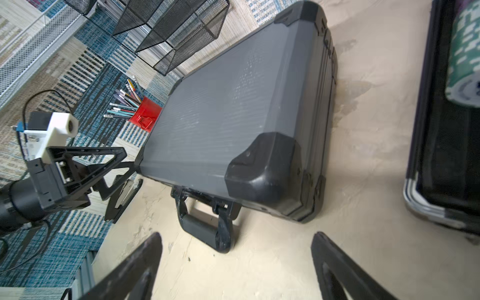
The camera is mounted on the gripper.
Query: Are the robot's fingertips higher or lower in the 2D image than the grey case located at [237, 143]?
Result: Lower.
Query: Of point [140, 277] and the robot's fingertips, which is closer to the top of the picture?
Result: The robot's fingertips.
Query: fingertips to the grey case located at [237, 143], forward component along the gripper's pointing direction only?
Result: 7.5 cm.
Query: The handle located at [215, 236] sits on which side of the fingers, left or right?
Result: Left.
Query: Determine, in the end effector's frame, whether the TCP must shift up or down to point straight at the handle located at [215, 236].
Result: Down.
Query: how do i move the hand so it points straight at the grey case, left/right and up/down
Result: 0.1 cm to the left; 2.5 cm up.
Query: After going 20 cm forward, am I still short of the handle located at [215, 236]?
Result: No.
